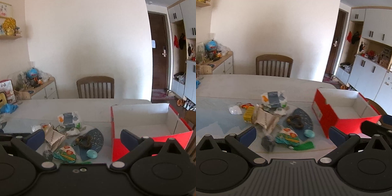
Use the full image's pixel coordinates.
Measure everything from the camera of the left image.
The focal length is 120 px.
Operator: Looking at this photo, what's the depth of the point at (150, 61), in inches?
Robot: Depth: 53.5in.
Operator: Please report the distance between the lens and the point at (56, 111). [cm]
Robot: That's 72.9cm.
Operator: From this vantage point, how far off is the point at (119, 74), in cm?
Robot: I'd say 145.9cm.
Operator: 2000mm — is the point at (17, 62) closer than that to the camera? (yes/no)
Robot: yes
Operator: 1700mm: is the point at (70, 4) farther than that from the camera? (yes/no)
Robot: no
